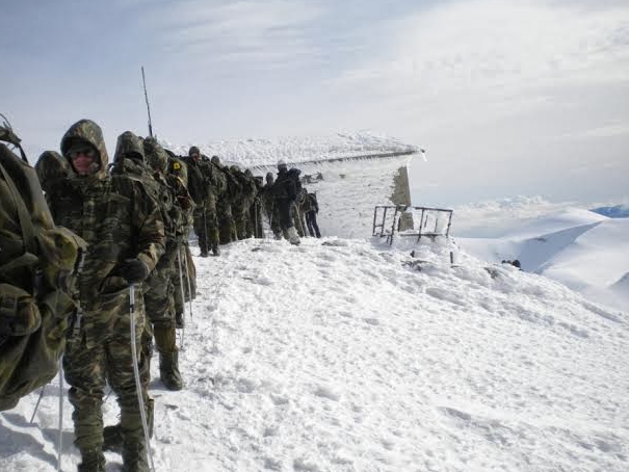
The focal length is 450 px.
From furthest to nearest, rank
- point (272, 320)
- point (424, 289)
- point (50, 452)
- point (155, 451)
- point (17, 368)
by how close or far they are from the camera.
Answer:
point (424, 289)
point (272, 320)
point (155, 451)
point (50, 452)
point (17, 368)

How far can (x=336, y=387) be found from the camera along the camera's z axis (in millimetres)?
5245

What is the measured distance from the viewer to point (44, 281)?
74.5 inches

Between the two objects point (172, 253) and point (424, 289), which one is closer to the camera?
point (172, 253)

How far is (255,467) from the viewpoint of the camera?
3.65 meters

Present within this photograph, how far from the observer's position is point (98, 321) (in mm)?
2912

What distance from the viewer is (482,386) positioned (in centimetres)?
626

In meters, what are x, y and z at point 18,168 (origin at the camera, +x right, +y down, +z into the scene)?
(-1.25, -0.28, 1.87)

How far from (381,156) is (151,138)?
19.8 metres

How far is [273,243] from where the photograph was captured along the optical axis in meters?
12.4

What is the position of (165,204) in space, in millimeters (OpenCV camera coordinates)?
(-1251, -267, 3761)

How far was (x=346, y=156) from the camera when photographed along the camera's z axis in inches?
1004

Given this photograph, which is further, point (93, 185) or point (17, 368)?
point (93, 185)

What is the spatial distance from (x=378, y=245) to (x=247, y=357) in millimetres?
9985

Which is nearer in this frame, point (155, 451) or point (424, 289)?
point (155, 451)

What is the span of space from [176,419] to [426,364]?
156 inches

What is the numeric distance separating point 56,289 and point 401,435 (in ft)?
12.2

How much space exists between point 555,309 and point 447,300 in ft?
9.19

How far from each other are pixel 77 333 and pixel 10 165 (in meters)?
1.36

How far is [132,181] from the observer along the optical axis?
10.5 feet

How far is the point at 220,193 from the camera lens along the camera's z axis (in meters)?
11.6

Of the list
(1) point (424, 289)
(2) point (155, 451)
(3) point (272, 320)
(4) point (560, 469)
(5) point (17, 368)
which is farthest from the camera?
(1) point (424, 289)

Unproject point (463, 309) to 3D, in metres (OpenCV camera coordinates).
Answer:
(3.29, 1.63, 10.03)
